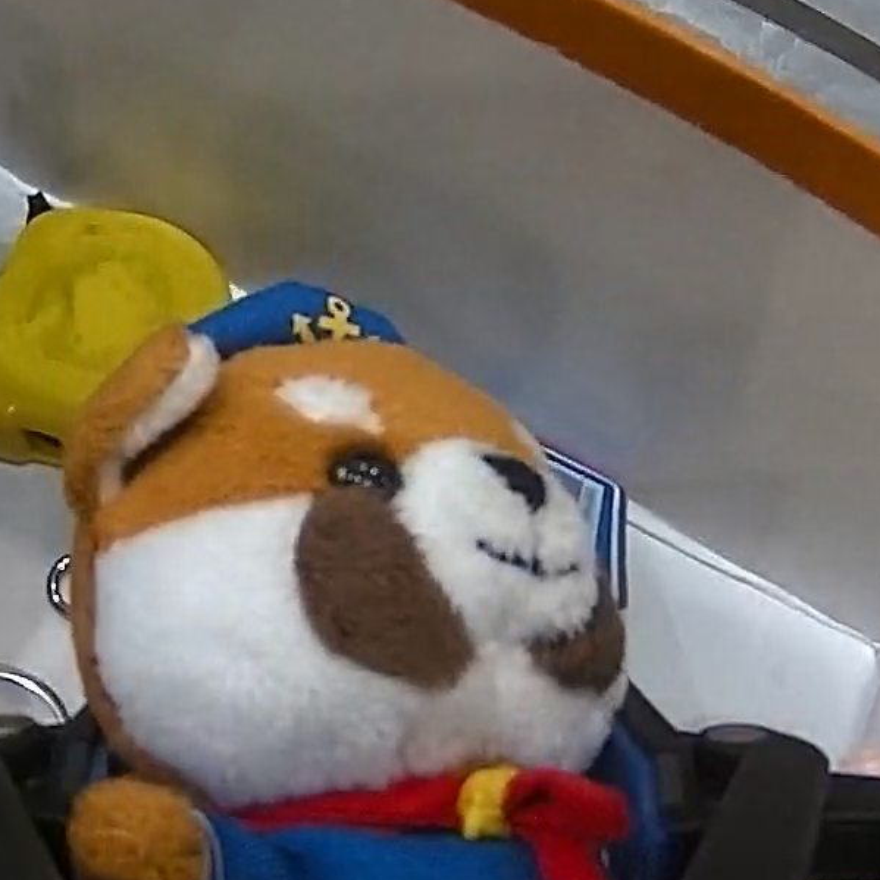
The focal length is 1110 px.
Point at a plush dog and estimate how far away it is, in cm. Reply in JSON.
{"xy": [348, 626], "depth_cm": 10.3}
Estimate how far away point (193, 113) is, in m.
0.191
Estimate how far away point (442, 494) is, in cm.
11.1
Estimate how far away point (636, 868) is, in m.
0.097
